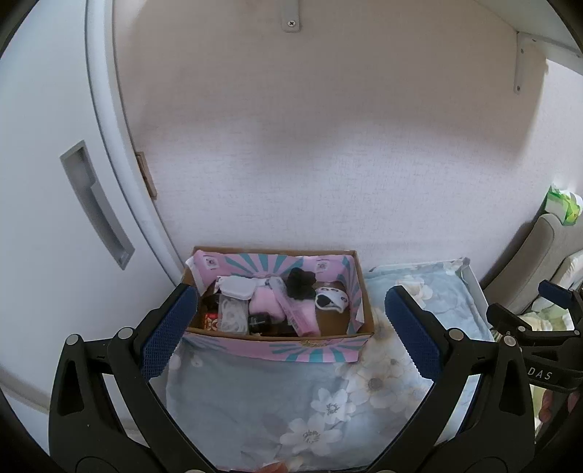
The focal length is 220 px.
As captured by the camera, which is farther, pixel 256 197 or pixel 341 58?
pixel 256 197

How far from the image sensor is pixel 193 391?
316 millimetres

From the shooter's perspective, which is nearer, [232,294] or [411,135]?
[411,135]

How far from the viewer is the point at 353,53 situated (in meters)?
0.207

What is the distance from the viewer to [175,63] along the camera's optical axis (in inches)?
8.29

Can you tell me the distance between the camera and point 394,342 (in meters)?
0.401

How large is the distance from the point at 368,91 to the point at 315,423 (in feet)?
1.714

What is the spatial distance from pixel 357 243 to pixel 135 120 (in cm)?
46.1

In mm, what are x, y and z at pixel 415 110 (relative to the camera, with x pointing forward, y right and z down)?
(251, 186, -188)

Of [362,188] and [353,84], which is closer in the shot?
[353,84]

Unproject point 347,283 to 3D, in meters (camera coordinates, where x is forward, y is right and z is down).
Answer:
(0.445, 0.121, 0.094)

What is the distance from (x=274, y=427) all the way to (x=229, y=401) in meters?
0.091

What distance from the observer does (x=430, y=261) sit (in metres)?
0.453

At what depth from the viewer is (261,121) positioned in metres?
0.279

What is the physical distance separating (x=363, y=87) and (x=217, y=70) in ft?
0.647

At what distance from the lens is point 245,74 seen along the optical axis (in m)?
0.232

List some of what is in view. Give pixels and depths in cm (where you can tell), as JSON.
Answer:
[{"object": "white wall", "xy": [328, 146], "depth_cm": 30.1}, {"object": "cardboard box", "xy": [281, 333]}]

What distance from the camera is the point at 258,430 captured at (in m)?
0.271
